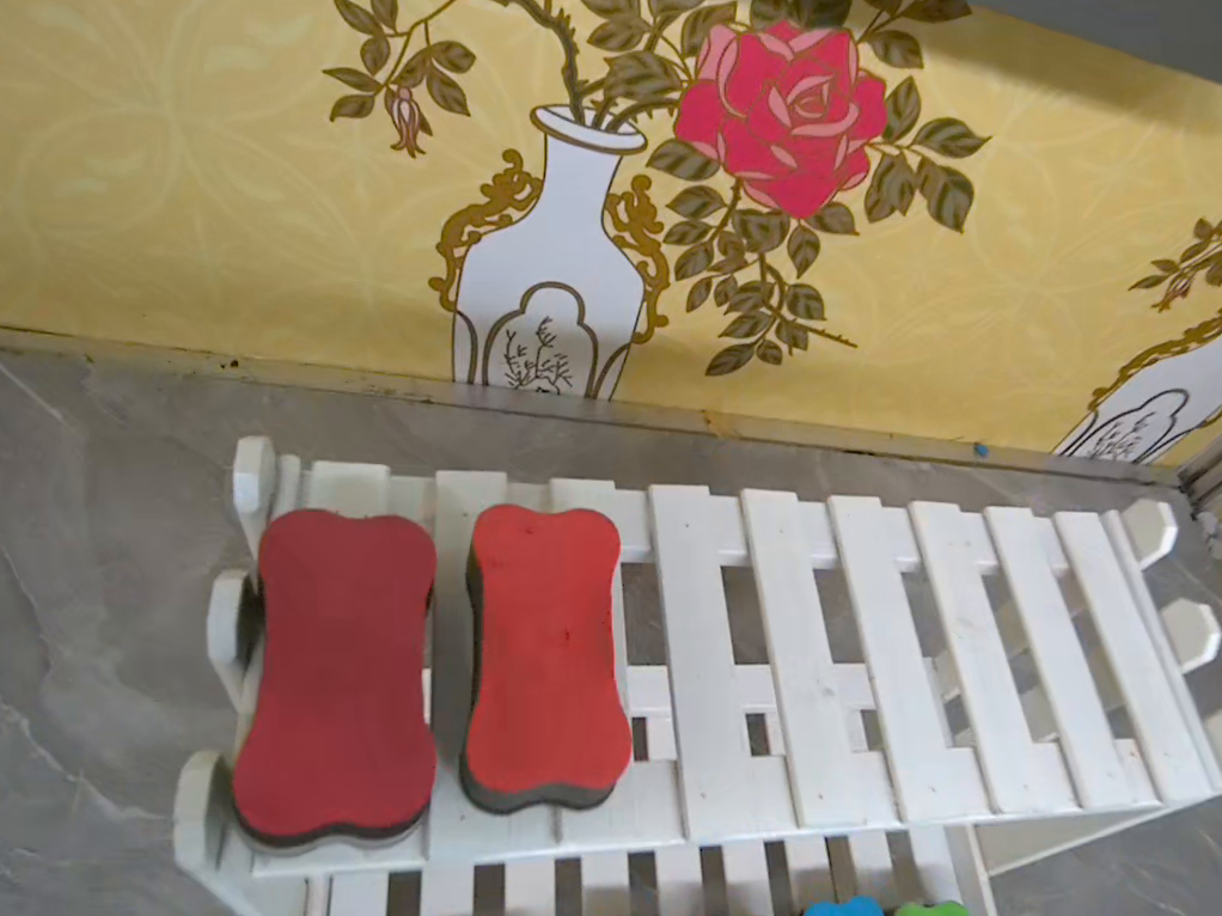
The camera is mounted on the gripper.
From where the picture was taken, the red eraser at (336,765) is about 169 millimetres away.
